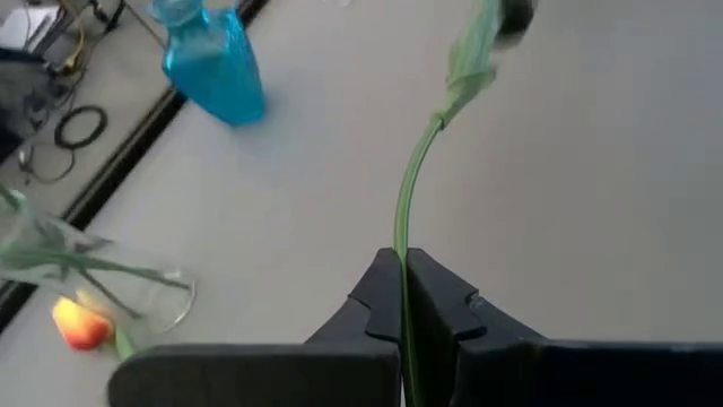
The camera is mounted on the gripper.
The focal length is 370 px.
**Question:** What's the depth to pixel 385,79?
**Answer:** Approximately 382 mm.

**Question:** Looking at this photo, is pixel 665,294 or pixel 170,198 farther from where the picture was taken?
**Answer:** Pixel 170,198.

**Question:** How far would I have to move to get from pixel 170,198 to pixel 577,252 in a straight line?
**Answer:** Approximately 362 mm.

